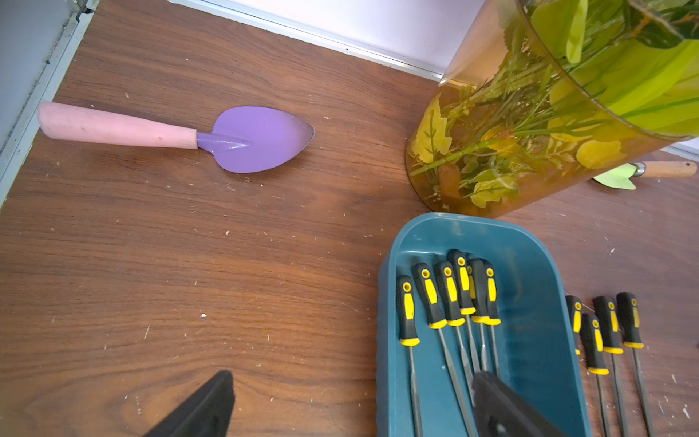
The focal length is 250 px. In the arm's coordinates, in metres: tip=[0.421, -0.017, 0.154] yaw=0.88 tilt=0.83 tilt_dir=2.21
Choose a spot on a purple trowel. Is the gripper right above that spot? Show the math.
Purple trowel: pixel (258, 137)
Where the gripper would land: (311, 347)
Offset right in the picture ≈ -0.067 m
Offset up in the picture ≈ 0.194 m
Picture right, in the arm's axes = (cos(yaw), sin(yaw)) = (cos(0.88), sin(0.88)) = (0.637, 0.771)
Picture up, in the arm's axes = (-sin(yaw), cos(yaw)) = (-0.771, 0.637)
Move = offset right × picture right + offset up × picture up = -0.067 × (0.637, 0.771) + 0.194 × (-0.771, 0.637) = (-0.192, 0.072) m
Target = tip + move = (0.421, -0.017) + (-0.192, 0.072) = (0.229, 0.055) m
Distance to move = √((-0.192)² + 0.072²) = 0.205 m
Lined up (within 0.02 m)? 0.205 ≥ 0.02, so no
